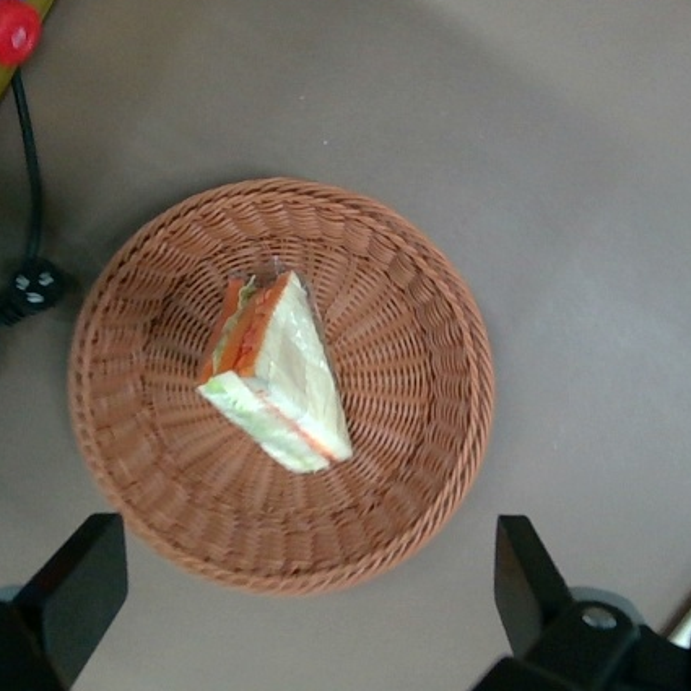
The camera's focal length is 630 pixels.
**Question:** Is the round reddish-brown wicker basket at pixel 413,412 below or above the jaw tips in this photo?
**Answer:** above

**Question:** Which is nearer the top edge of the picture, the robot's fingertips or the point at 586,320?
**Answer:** the point at 586,320

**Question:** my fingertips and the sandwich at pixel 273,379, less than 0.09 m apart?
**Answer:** no

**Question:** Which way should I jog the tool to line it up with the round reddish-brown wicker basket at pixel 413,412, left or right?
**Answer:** right

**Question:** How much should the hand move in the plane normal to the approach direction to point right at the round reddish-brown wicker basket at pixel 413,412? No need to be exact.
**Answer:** 0.05 m right, 0.07 m down

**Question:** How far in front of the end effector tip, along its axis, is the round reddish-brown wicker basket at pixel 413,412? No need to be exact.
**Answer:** 0.31 m

